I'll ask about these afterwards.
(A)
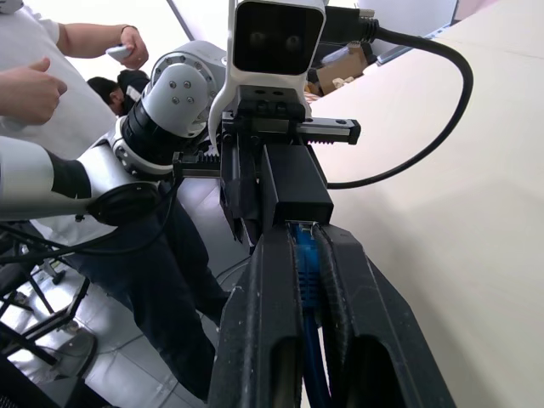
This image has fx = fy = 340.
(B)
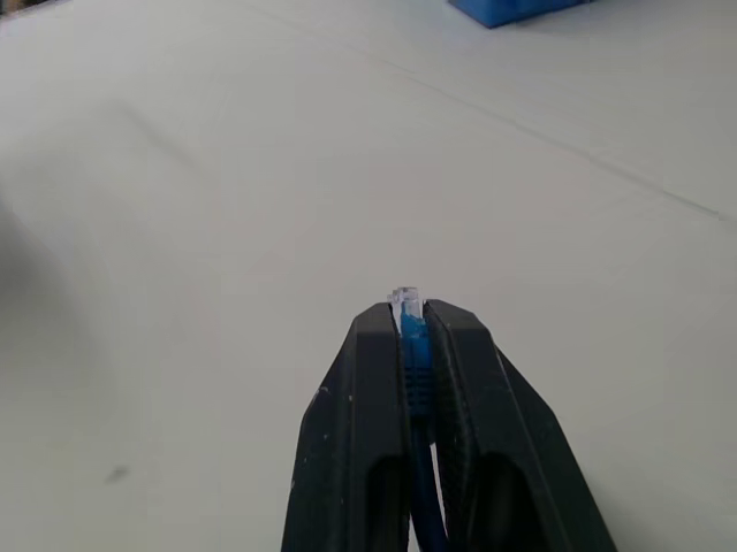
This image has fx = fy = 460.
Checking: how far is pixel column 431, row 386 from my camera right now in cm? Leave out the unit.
8
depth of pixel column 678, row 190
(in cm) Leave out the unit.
19
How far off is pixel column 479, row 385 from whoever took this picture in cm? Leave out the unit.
7
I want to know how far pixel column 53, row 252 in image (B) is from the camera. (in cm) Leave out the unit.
24
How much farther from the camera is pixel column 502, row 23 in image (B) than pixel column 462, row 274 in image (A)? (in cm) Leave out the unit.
10
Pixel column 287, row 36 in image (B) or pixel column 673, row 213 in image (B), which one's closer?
pixel column 673, row 213 in image (B)
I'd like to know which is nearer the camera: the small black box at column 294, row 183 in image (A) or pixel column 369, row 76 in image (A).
small black box at column 294, row 183 in image (A)
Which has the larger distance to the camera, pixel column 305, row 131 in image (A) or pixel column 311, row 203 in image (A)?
pixel column 305, row 131 in image (A)
